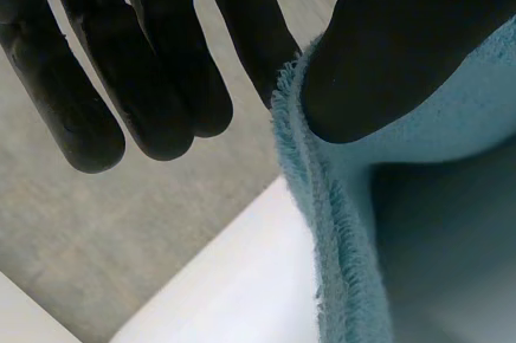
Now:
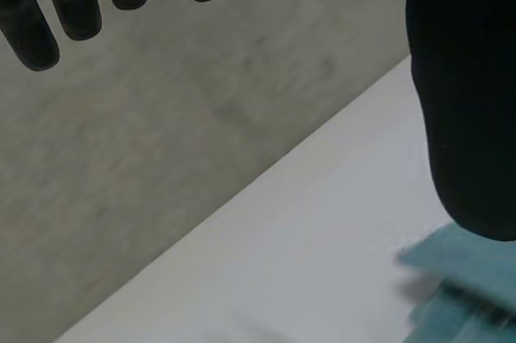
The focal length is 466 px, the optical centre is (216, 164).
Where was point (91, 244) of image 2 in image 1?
[224, 160]
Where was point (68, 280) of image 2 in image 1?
[206, 196]
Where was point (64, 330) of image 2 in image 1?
[208, 242]
